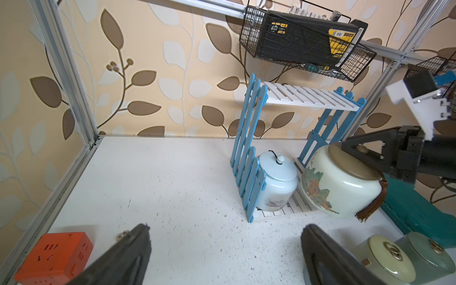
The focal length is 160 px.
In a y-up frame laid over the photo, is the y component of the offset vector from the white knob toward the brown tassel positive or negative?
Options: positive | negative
negative
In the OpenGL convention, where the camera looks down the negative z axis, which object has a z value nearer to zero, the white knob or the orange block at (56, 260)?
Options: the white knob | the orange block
the orange block
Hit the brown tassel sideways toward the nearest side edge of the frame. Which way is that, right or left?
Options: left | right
right
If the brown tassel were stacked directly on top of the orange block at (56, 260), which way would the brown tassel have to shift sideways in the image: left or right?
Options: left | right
left
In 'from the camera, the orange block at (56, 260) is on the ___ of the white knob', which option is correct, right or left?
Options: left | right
left
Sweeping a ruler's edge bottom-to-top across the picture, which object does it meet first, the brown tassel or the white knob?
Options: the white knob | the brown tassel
the brown tassel
